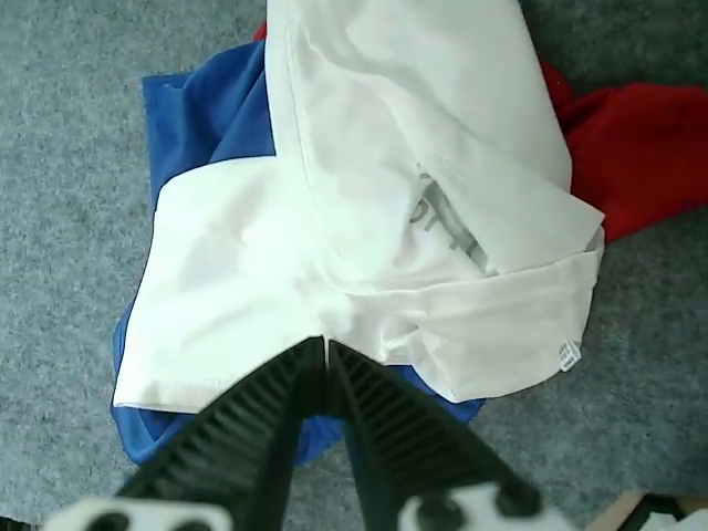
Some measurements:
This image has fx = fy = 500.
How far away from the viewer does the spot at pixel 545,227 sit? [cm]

I'd estimate 20.2 cm.

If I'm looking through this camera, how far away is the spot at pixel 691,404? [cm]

It's roughly 23.5 cm from the lens.

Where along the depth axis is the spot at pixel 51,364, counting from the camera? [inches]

It's about 13.9 in away.

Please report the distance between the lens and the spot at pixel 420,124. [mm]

Its depth is about 214 mm.

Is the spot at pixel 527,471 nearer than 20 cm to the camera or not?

no

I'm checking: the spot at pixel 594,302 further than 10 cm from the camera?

yes

